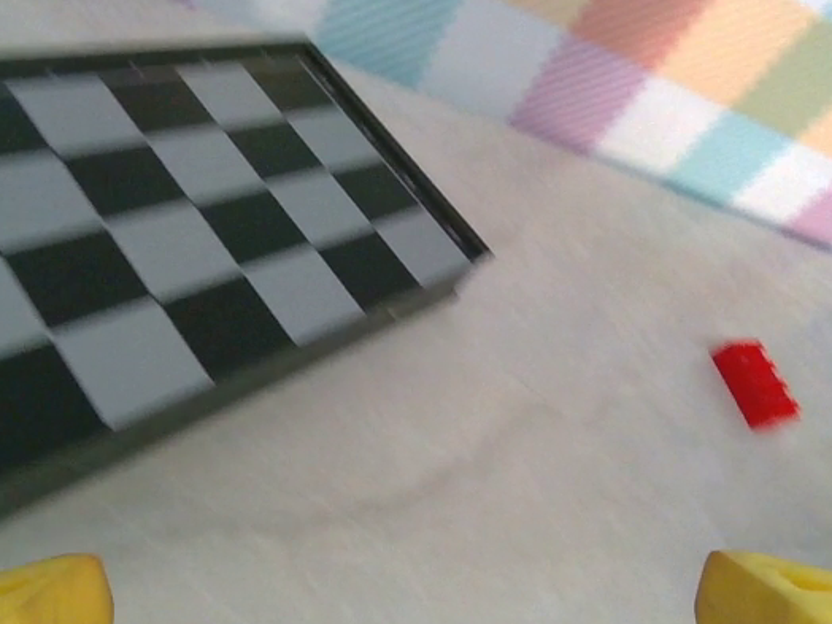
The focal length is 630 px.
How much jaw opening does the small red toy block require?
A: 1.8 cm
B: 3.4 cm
B
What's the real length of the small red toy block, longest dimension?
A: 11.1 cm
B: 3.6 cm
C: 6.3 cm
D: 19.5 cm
C
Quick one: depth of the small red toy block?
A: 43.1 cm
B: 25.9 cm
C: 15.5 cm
A
